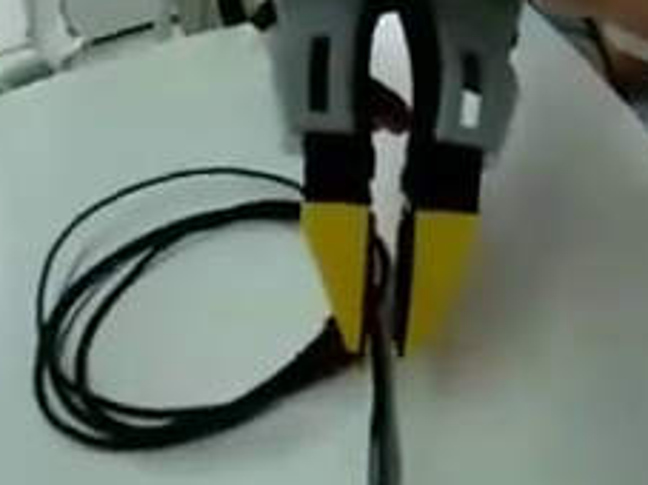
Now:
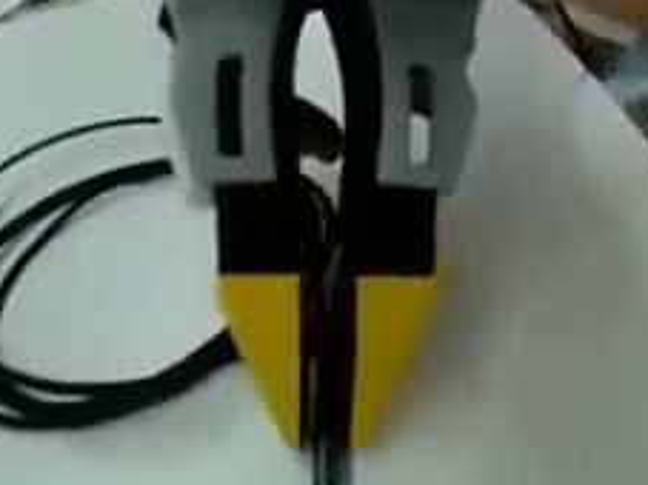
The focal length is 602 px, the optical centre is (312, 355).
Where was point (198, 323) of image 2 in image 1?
[276, 352]
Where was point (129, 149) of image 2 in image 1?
[208, 197]
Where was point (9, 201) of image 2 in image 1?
[96, 244]
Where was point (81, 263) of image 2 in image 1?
[163, 300]
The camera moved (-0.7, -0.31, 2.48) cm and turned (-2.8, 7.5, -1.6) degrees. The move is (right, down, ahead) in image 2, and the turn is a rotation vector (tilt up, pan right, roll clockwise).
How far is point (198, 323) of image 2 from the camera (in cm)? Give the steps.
Same point in image 1: (276, 352)
Lens distortion: small
Corrected for the turn = (276, 352) rotated by (2.8, -7.5, 1.6) degrees = (196, 320)
Parallax in y = 320 - 323 = -3 px, too small to triangulate
Depth by eye ~ 20.7 cm
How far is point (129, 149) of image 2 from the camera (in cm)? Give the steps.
Same point in image 1: (208, 197)
Lens distortion: too large to triangulate
Depth by eye ~ 30.0 cm
